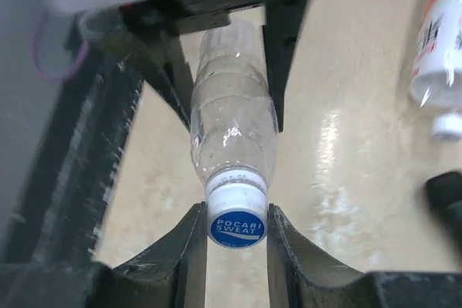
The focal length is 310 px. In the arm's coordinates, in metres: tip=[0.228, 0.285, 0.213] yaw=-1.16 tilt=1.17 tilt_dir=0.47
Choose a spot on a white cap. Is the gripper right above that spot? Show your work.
White cap: at (449, 127)
Where the gripper would land: (237, 212)
Error right in the picture ≈ 0.191 m
Error up in the picture ≈ 0.107 m
Picture right, in the arm's axes = (cos(yaw), sin(yaw)) = (cos(-1.16), sin(-1.16)) = (0.399, -0.917)
Picture up, in the arm's axes = (-sin(yaw), cos(yaw)) = (0.917, 0.399)
Move = error right × picture right + error up × picture up = 0.191 × (0.399, -0.917) + 0.107 × (0.917, 0.399) = (0.174, -0.132) m
Goal = tip + move = (0.228, 0.285) + (0.174, -0.132) = (0.402, 0.153) m
Distance to move = √(0.174² + (-0.132)²) = 0.218 m
Lined up (within 0.02 m)? 0.218 ≥ 0.02, so no
